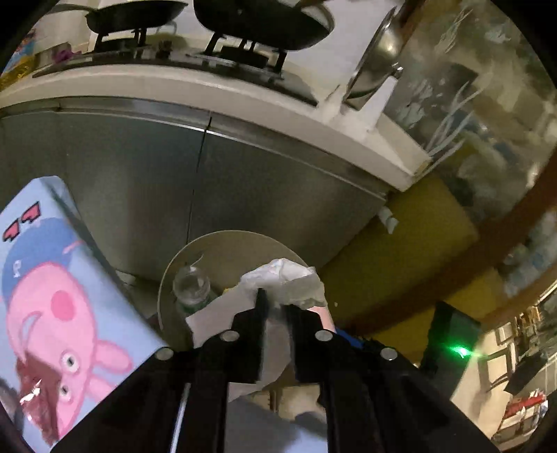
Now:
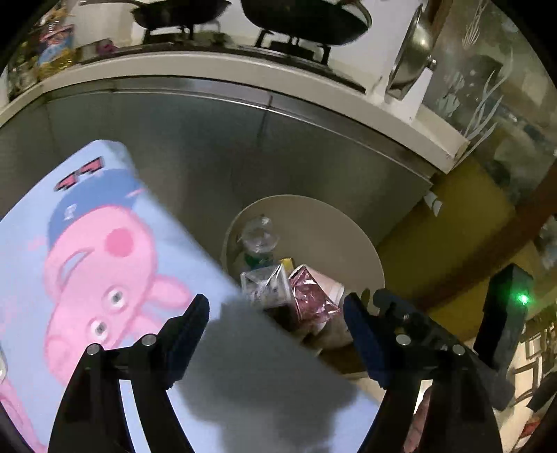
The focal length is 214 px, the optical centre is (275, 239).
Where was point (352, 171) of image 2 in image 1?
[299, 193]
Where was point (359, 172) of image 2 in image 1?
[306, 193]
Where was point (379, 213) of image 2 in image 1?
[330, 232]
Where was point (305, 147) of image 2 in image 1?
[247, 169]
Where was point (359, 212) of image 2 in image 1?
[308, 231]
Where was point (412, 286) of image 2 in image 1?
[364, 305]
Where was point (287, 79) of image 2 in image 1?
[226, 98]
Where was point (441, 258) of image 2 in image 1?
[395, 279]
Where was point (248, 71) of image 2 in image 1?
[185, 91]
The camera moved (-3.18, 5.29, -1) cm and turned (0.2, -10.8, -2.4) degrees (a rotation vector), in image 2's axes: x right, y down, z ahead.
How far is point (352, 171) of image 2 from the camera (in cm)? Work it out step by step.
In image 1: (299, 193)
Lens distortion: too large to triangulate
Depth: about 39.7 cm
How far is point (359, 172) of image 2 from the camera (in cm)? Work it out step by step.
In image 1: (306, 193)
Lens distortion: too large to triangulate
Depth: about 39.4 cm
